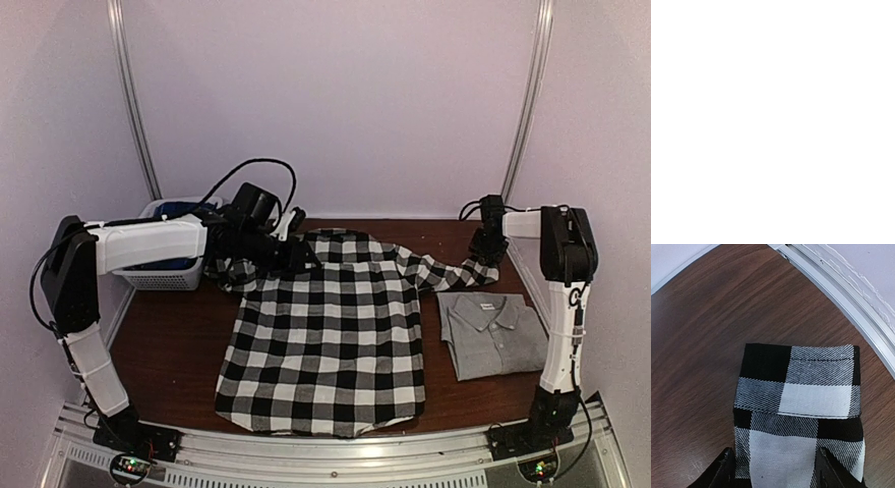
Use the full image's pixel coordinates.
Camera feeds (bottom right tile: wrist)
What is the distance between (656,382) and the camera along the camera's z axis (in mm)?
121

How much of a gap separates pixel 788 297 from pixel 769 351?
4.6cm

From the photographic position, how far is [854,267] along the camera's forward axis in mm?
144

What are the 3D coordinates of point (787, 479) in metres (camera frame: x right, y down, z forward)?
(0.008, 0.066, 0.087)

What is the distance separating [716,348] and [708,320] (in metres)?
0.026

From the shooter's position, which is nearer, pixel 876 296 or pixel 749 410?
pixel 749 410

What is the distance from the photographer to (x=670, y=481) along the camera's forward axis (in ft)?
0.335

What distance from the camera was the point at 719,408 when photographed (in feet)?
0.365

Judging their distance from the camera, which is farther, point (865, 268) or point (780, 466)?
point (865, 268)

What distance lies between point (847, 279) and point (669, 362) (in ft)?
0.650

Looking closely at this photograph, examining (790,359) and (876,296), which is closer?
(790,359)

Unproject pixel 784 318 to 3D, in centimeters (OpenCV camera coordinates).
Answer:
(0.8, -3.3, 12.0)

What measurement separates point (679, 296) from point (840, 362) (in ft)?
0.483

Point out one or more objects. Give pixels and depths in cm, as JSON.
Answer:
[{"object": "sleeve cuff", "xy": [798, 391], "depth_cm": 9.8}]

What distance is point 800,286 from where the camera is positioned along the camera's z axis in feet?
0.412

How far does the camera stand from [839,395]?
0.093 m

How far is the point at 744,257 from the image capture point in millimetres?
139

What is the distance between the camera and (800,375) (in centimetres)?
10.1
